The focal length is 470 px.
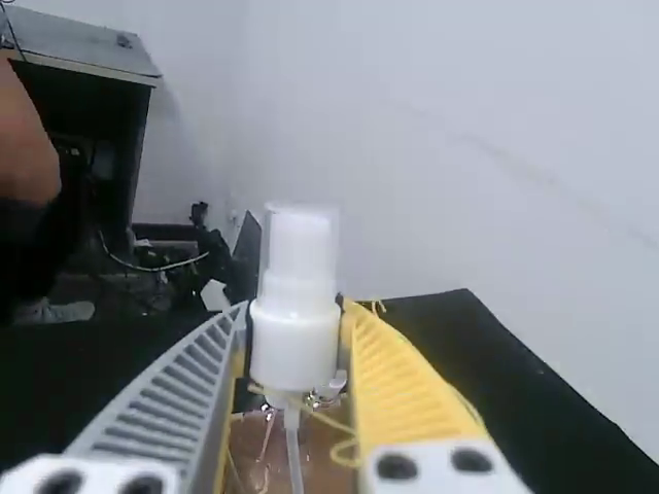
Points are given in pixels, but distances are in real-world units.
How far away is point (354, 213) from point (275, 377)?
962 mm

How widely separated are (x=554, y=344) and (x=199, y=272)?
1.312m

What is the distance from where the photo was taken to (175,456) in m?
0.079

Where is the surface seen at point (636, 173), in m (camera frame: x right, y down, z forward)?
(0.412, -0.086, 0.604)

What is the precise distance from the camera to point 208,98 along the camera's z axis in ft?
5.123

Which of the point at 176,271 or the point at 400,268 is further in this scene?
the point at 176,271

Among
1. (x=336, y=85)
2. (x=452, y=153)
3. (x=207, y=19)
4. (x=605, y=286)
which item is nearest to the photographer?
(x=605, y=286)

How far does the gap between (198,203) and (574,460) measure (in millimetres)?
1453

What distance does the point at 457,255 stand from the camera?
2.773 feet

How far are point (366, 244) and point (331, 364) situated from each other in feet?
3.035

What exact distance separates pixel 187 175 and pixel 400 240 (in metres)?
0.997

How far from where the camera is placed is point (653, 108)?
58.1 centimetres

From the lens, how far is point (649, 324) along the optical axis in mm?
604

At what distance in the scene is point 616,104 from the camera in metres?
0.615

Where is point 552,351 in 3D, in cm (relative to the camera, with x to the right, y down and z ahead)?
(35.6, 16.8, 71.2)

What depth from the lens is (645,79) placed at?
58.4cm

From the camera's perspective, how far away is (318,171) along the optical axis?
3.909 ft

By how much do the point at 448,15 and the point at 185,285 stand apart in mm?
1234

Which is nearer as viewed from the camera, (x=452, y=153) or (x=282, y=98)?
(x=452, y=153)

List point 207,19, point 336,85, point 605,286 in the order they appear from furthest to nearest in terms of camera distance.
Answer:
point 207,19 > point 336,85 > point 605,286

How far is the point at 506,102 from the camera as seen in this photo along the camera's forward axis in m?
0.744

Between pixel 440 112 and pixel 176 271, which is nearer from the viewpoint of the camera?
pixel 440 112

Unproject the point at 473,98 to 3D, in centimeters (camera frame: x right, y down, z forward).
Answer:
(26.4, -24.0, 79.4)
